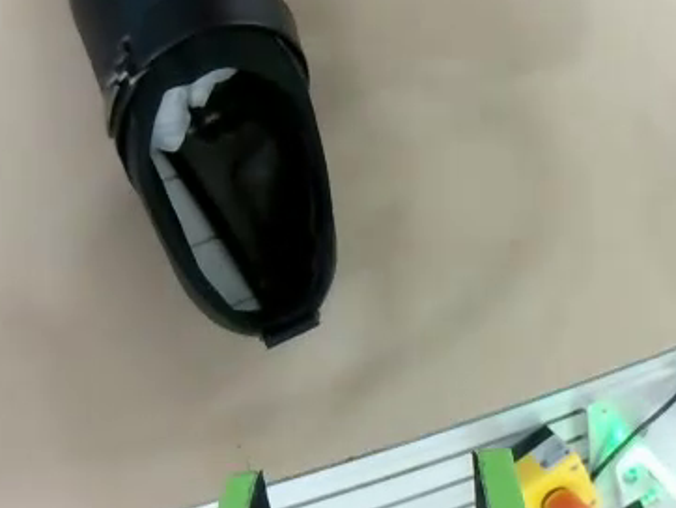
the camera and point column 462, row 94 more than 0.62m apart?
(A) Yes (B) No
B
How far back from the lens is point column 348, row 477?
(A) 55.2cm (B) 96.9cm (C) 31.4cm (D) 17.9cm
A
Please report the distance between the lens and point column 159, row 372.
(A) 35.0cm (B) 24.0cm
A
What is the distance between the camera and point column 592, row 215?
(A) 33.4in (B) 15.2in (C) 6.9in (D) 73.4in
B
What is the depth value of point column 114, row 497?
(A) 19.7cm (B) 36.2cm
B
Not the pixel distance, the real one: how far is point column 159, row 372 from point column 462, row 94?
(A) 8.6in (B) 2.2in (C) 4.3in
A
